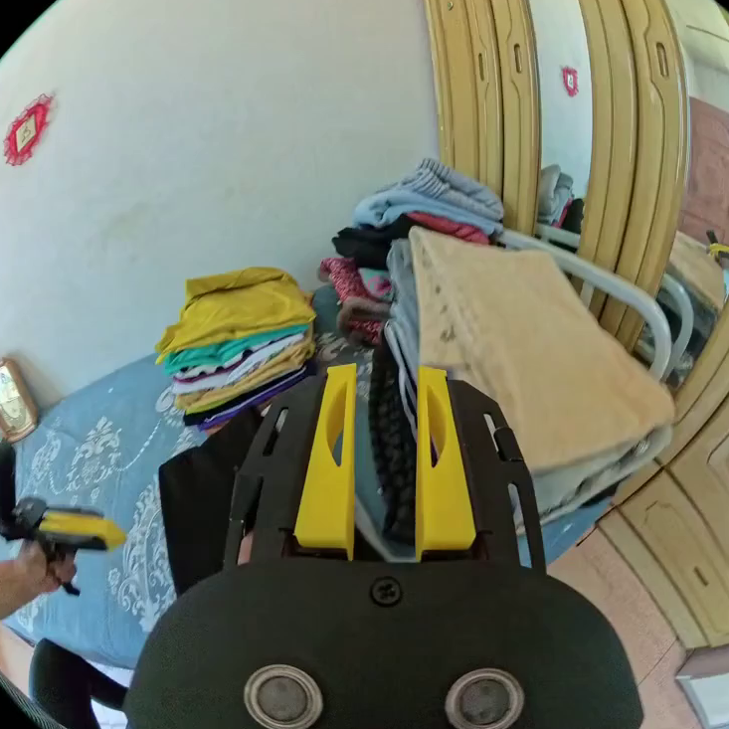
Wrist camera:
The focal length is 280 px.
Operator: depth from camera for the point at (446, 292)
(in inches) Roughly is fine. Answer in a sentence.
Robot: Measured from the camera, the point at (446, 292) is 9 inches away.
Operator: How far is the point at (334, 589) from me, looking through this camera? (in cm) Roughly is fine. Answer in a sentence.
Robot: The z-distance from the camera to the point at (334, 589) is 4 centimeters.
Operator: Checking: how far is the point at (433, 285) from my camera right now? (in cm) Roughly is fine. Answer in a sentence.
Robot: In camera coordinates, the point at (433, 285) has a depth of 25 centimeters.
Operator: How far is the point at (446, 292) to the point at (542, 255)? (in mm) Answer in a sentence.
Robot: The vector from the point at (446, 292) to the point at (542, 255) has a length of 184 millimeters.
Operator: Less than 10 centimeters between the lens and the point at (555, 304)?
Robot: no
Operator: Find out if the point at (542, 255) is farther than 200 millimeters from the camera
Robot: yes
